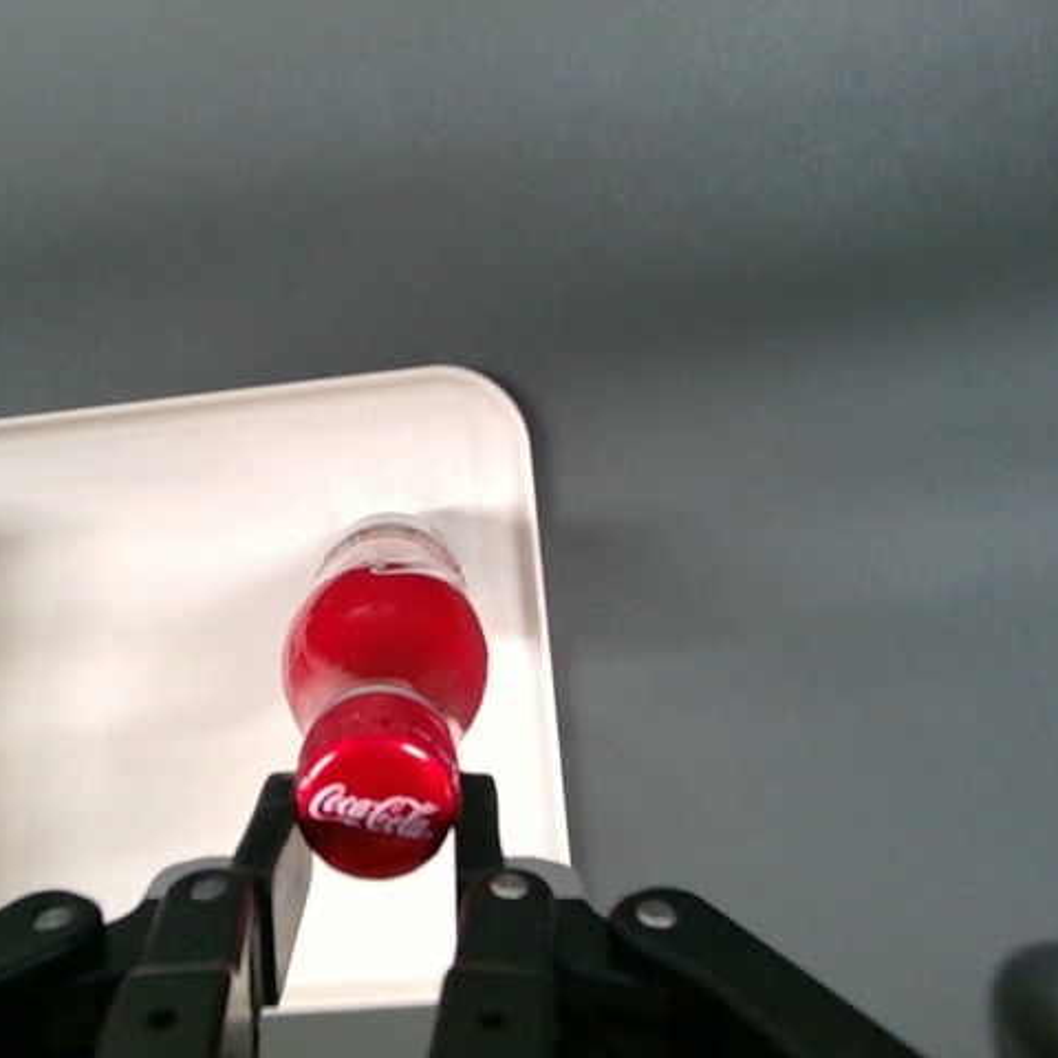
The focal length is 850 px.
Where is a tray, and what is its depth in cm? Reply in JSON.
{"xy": [115, 571], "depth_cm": 34.3}
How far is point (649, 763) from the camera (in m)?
0.343
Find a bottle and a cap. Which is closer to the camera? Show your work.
Bottle: at (384, 644), depth ≈ 18.7 cm
Cap: at (375, 781), depth ≈ 13.1 cm
Depths: 13.1 < 18.7
Closer to the camera: cap
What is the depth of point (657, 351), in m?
0.330
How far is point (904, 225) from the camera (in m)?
0.322
